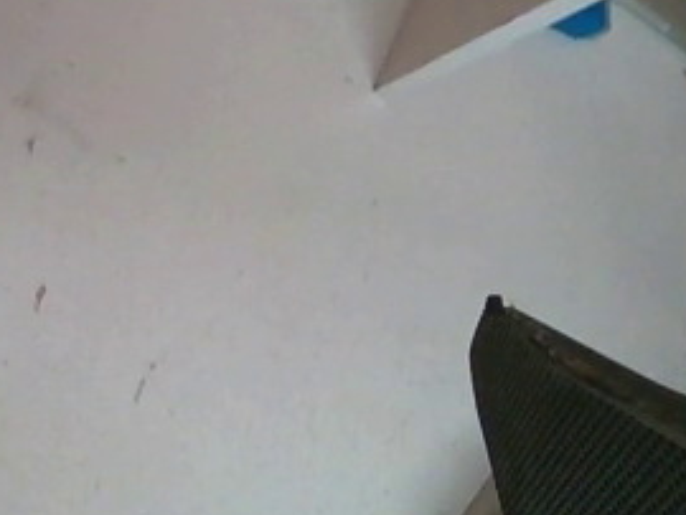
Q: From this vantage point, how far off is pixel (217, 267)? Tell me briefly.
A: Somewhere near 43.6 cm.
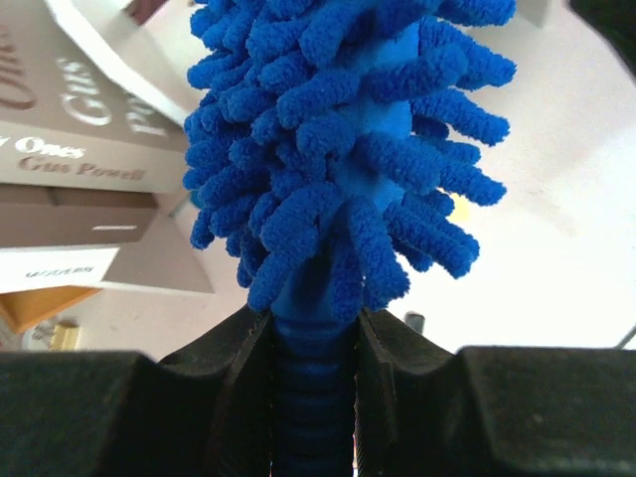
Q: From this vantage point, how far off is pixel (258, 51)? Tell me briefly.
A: Somewhere near 9.0 cm.
